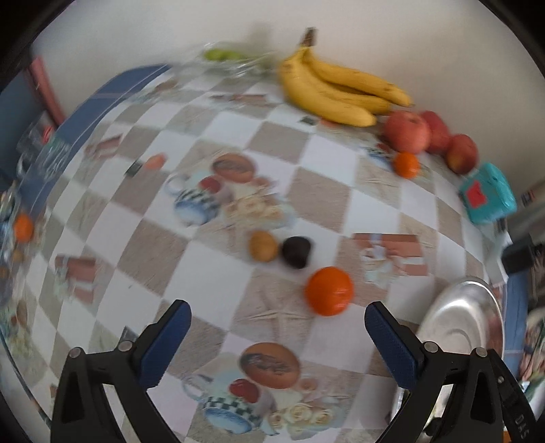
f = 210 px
The yellow bananas is the goal; which way does the dark matte plum-like fruit @ column 296, row 251 move relative to the camera: farther or closer?
farther
For reaching the yellow bananas, does the small tan oval fruit @ column 263, row 245 go up or down in the picture?
up
Quick one: in the image, is the dark matte plum-like fruit @ column 296, row 251 down or up from the yellow bananas?
down
Is the width of the small tan oval fruit @ column 263, row 245 greater than 2.3 in? Return a boolean.
false
